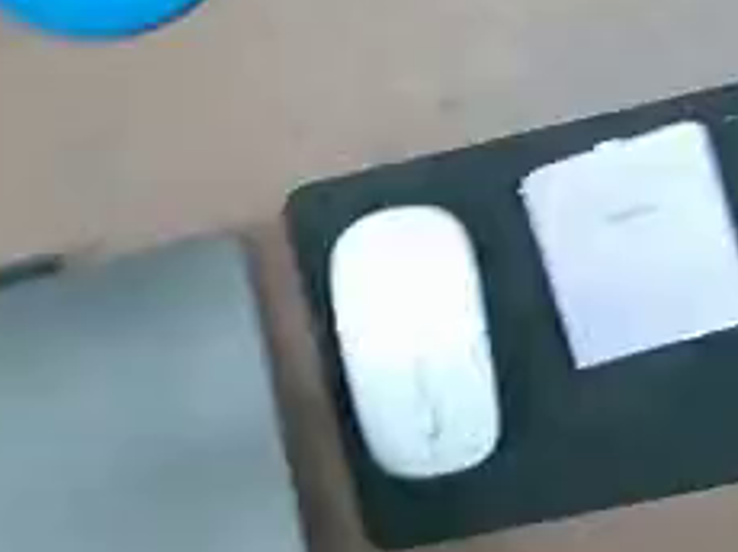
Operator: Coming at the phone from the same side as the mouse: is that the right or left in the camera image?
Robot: Left
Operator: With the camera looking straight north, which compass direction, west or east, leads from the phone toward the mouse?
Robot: West
